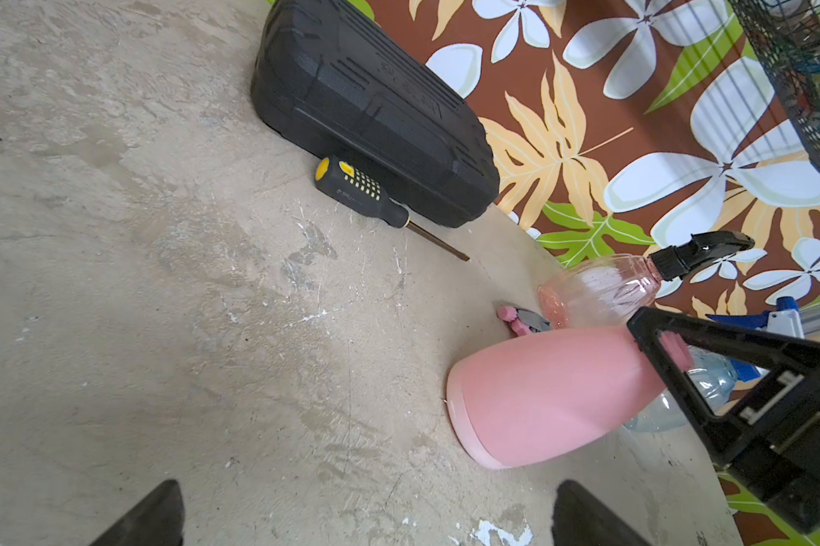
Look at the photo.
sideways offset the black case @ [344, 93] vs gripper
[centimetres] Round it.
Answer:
2 cm left
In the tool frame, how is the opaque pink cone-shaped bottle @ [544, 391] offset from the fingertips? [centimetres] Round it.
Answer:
11 cm right, 7 cm down, 12 cm forward
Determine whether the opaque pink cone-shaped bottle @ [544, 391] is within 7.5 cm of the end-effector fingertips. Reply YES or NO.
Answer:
NO
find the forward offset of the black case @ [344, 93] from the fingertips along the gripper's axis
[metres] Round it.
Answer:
roughly 0.25 m
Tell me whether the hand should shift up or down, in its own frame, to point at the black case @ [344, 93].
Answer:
up
